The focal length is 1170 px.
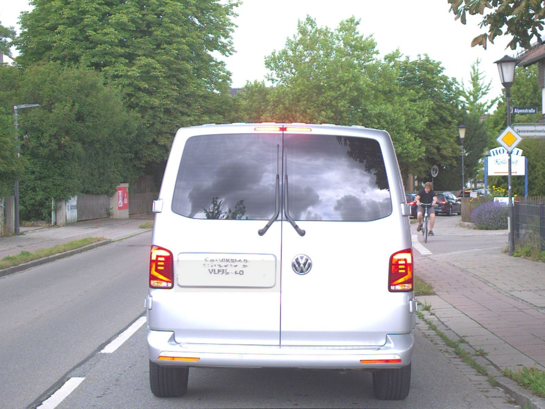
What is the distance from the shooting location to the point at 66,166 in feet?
136

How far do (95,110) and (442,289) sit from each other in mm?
25903

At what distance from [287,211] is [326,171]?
0.37 metres

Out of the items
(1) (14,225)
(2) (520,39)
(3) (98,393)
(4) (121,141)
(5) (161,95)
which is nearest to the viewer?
(3) (98,393)

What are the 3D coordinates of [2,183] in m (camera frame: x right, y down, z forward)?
(-6.81, -0.53, 29.53)

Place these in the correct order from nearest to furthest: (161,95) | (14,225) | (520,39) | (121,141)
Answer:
(520,39)
(14,225)
(121,141)
(161,95)

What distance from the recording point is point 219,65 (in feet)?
193

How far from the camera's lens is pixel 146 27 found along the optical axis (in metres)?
53.8

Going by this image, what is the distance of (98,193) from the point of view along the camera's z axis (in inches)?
1838

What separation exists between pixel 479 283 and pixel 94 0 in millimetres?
38371

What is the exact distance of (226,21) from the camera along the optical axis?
2270 inches

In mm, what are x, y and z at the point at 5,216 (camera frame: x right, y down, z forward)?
(-7232, 337, 31655)

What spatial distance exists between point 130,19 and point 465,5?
141 ft

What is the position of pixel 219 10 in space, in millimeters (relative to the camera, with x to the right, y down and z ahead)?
(-2592, -9477, 57373)

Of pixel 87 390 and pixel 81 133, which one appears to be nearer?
pixel 87 390

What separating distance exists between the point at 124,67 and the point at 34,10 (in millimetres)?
6089

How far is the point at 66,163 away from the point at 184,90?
12832 mm

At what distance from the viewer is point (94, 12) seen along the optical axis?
5421cm

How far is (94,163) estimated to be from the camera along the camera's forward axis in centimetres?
4437

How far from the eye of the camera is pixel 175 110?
5435 centimetres

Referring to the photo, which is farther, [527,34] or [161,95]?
[161,95]

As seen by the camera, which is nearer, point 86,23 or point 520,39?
point 520,39

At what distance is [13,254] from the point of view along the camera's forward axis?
2487cm
